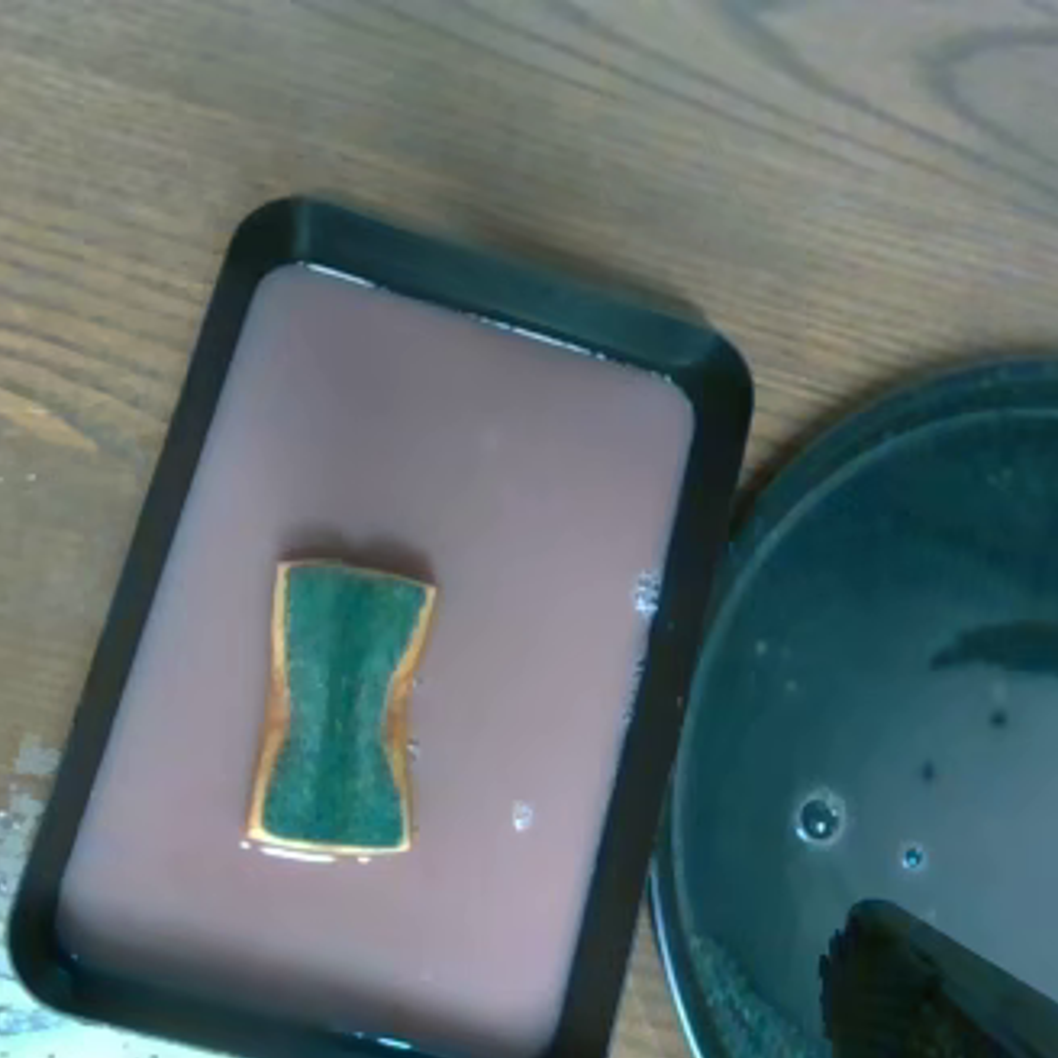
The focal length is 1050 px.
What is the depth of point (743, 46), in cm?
42.5
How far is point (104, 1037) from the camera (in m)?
0.34
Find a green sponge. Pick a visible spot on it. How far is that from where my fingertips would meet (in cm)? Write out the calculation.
Where the fingertips would meet: at (391, 953), depth ≈ 9.5 cm
Green sponge: at (340, 711), depth ≈ 34.1 cm
Ahead = object depth - fingertip depth = 34.1 - 9.5 = 24.6 cm
Right of the fingertips ≈ -1.9 cm
Down from the fingertips ≈ 0.8 cm
Total distance = √(ahead² + right² + down²) = √(24.6² + (-1.9)² + 0.8²) = 24.7 cm
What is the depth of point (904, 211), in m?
0.42
